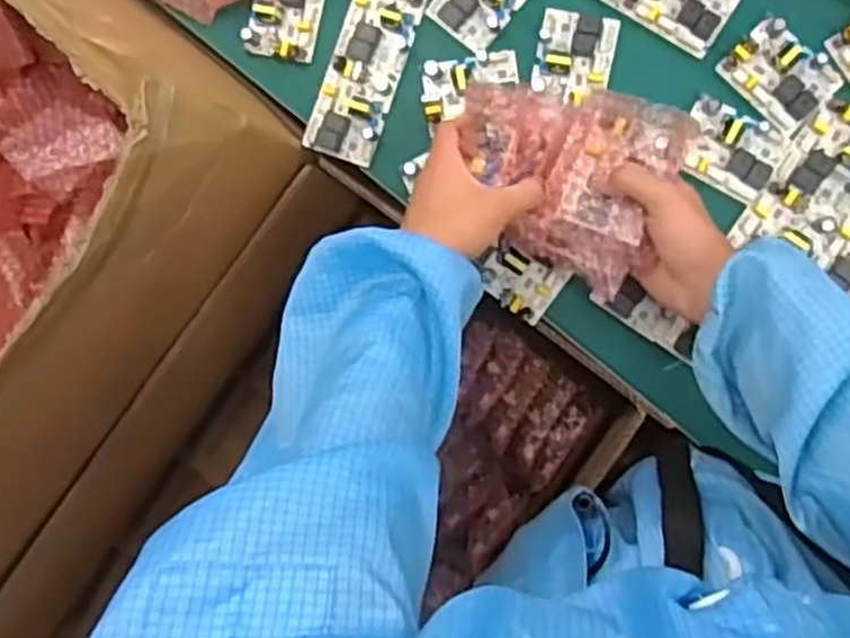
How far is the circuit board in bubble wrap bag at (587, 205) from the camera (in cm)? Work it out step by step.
Edges: (471, 85), (673, 177)
Real span ≈ 15.8 cm
Apparent span = √((673 − 471)² + (177 − 85)²) = 222 px
Focal length ≈ 840 px
Depth = focal length × real span ÷ apparent span = 840 × 15.8 ÷ 222 = 59.8 cm
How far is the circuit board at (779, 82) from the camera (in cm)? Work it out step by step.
Edges: (744, 37), (817, 108)
Real span ≈ 8.1 cm
Apparent span = √((817 − 744)² + (108 − 37)²) = 102 px
Depth = focal length × real span ÷ apparent span = 840 × 8.1 ÷ 102 = 66.7 cm
